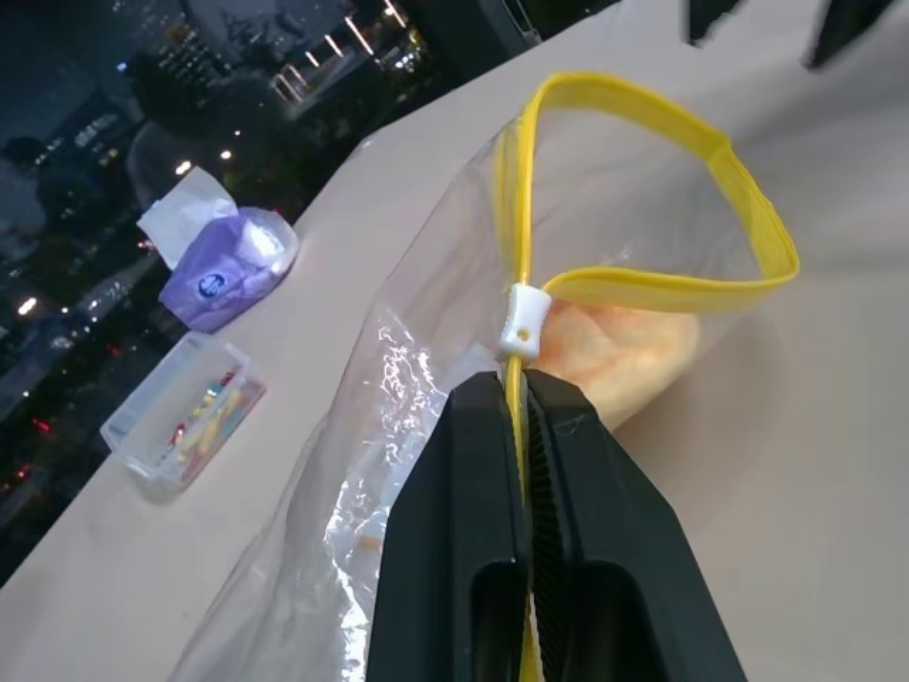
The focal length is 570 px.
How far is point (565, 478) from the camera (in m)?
0.068
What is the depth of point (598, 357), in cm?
14.9
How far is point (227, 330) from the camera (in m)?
0.552
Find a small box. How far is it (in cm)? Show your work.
Pixel: (172, 425)
Endpoints: (133, 470), (234, 348)
Apparent size = √((234 − 133)² + (470 − 348)²) = 158 px
Physical size ≈ 11.6 cm
Distance from the camera = focal length × physical size / apparent size = 570 × 11.6 / 158 = 41.8 cm
